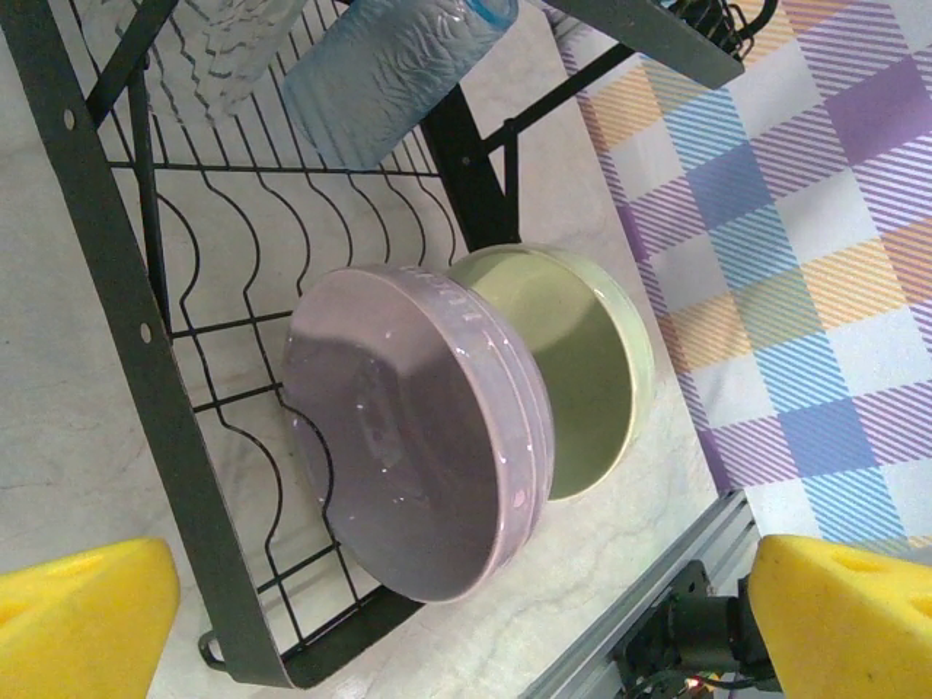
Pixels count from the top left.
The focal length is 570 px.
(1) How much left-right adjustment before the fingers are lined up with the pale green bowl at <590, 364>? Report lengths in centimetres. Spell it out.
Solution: right eight centimetres
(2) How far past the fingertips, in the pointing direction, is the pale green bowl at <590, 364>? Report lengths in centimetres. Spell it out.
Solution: twenty-five centimetres
